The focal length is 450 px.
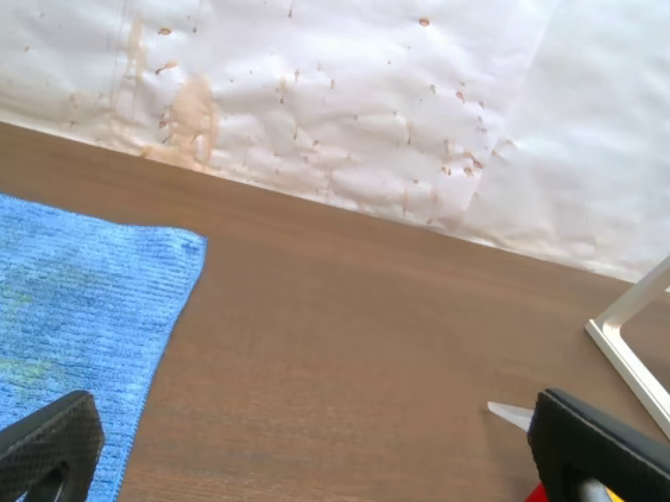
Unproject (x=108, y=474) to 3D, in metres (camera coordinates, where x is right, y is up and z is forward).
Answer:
(-0.122, -0.121, 0.234)

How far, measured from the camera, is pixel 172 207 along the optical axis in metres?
0.50

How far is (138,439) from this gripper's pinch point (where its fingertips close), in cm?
20.9

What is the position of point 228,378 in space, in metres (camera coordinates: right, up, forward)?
(-0.076, -0.091, 0.318)

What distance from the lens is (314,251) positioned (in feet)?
1.68

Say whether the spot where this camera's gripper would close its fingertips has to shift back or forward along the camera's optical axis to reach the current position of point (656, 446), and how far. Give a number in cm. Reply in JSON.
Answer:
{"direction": "back", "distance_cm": 2.4}

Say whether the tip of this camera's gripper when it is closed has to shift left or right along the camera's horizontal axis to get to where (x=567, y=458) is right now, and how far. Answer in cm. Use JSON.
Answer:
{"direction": "right", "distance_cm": 4.7}

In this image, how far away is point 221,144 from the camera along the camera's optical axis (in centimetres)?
59.6

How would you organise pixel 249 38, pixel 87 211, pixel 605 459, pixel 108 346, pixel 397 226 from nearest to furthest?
pixel 605 459, pixel 108 346, pixel 87 211, pixel 249 38, pixel 397 226

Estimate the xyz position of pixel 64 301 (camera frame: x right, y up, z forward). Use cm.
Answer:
(-20.4, -3.8, 32.7)

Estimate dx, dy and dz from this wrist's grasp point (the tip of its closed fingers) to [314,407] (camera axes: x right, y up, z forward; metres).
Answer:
(-0.009, -0.076, 0.226)

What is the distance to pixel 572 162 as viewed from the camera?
639mm

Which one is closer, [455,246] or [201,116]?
[201,116]

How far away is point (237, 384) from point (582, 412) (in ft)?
0.88

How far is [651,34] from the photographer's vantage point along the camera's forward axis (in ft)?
1.88

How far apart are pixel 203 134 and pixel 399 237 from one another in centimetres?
29.5

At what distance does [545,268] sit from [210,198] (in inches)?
19.01

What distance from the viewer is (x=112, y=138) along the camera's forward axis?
58.3 cm

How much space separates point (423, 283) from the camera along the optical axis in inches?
20.63

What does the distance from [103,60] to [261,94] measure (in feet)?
0.65

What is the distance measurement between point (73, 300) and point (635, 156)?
2.313 ft

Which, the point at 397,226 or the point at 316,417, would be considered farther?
the point at 397,226

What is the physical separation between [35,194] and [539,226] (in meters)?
0.65

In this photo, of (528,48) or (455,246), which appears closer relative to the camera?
(528,48)

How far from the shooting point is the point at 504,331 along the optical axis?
49.0 cm

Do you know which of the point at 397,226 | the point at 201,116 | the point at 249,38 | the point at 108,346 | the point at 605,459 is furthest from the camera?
the point at 397,226

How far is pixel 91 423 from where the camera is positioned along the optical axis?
0.309 ft
